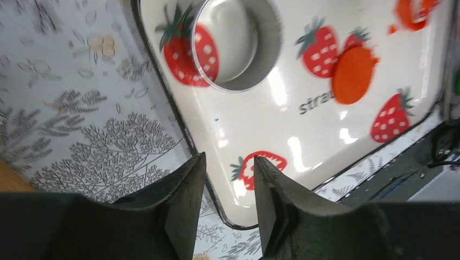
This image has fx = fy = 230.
Input: Is the strawberry tray at column 328, row 108 within reach for the gripper fingertips if they can only go 10 centimeters in a straight line? Write 1 for yes and 0 for no.
Output: 0
Input: Based on the image, should the gripper go right or left to line up with the carrot slice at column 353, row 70?
Output: right
Input: Would the fingertips end up short of the carrot slice if the gripper moved forward exactly 28 centimeters? Write 1 for yes and 0 for no.
Output: 0
